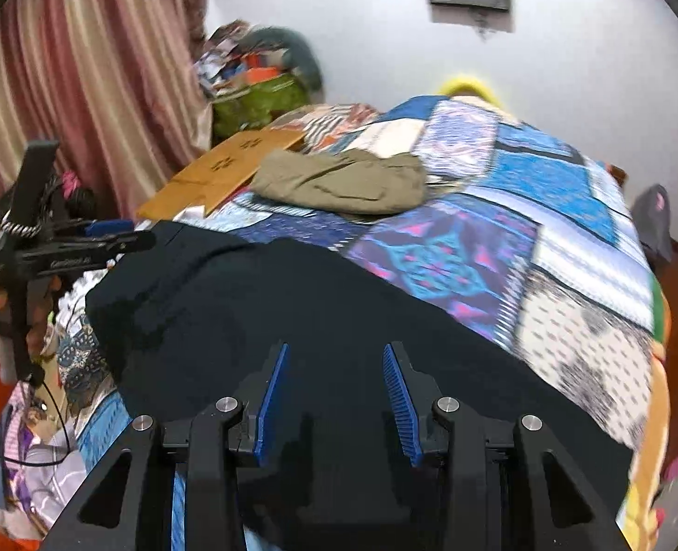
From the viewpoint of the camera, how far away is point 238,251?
1.099 feet

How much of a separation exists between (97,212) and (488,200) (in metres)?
1.651

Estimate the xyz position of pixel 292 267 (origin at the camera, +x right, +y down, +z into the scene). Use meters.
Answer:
(-0.046, -0.008, 0.281)

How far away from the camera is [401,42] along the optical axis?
1.100m

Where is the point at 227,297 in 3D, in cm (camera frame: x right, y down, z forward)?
(-11.0, 2.1, 26.8)

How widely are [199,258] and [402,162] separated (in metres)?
0.374

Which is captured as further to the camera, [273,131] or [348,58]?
[348,58]

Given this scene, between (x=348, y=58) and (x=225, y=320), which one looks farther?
(x=348, y=58)

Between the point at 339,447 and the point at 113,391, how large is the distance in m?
0.231

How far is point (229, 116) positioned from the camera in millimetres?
1445

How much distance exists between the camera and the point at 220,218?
484 mm

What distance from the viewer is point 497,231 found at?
0.316m

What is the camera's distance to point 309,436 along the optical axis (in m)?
0.153

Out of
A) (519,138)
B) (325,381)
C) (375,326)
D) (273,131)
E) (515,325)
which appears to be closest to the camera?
(325,381)

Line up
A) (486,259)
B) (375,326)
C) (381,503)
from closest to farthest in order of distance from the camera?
(381,503) < (375,326) < (486,259)

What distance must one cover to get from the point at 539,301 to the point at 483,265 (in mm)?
79

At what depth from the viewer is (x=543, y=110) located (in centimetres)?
97.9

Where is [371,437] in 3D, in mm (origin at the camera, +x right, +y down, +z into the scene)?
(20, 95, 150)

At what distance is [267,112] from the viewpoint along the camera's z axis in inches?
54.23

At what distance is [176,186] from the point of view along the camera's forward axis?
0.733 metres

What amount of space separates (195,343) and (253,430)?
0.633 feet

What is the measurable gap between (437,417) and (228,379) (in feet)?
0.546

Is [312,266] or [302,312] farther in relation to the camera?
[312,266]
